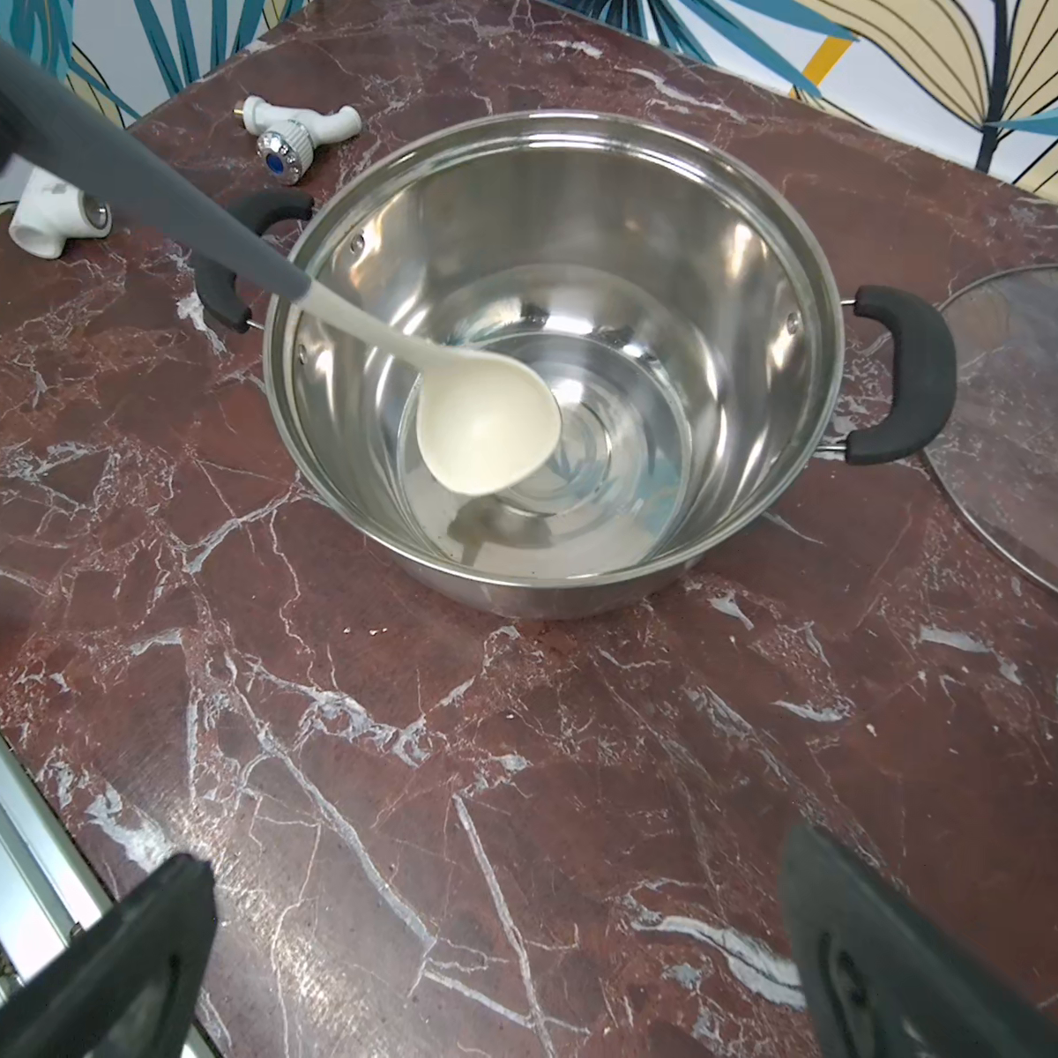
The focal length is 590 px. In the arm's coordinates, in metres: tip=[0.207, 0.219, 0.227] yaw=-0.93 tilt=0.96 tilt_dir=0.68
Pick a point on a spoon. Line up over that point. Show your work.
Spoon: at (488, 416)
Where the gripper would land: (519, 862)
Gap right in the image ≈ -0.014 m
Gap up in the image ≈ 0.194 m
Image right, in the arm's axes = (cos(yaw), sin(yaw)) = (cos(-0.93), sin(-0.93)) = (0.598, -0.802)
Image up, in the arm's axes = (-sin(yaw), cos(yaw)) = (0.802, 0.598)
Move = gap right × image right + gap up × image up = -0.014 × (0.598, -0.802) + 0.194 × (0.802, 0.598) = (0.147, 0.127) m
New position = tip + move = (0.207, 0.219) + (0.147, 0.127) = (0.354, 0.346) m
Length of the move = √(0.147² + 0.127²) = 0.194 m
Lined up before moving (within 0.02 m)? 0.194 ≥ 0.02, so no
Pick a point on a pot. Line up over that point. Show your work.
Pot: at (570, 240)
Where the gripper would land: (519, 862)
Gap right in the image ≈ 0.035 m
Gap up in the image ≈ 0.311 m
Image right, in the arm's axes = (cos(yaw), sin(yaw)) = (cos(-0.93), sin(-0.93)) = (0.598, -0.802)
Image up, in the arm's axes = (-sin(yaw), cos(yaw)) = (0.802, 0.598)
Move = gap right × image right + gap up × image up = 0.035 × (0.598, -0.802) + 0.311 × (0.802, 0.598) = (0.270, 0.158) m
New position = tip + move = (0.207, 0.219) + (0.270, 0.158) = (0.477, 0.377) m
Length of the move = √(0.270² + 0.158²) = 0.313 m
Lined up before moving (within 0.02 m)? 0.313 ≥ 0.02, so no
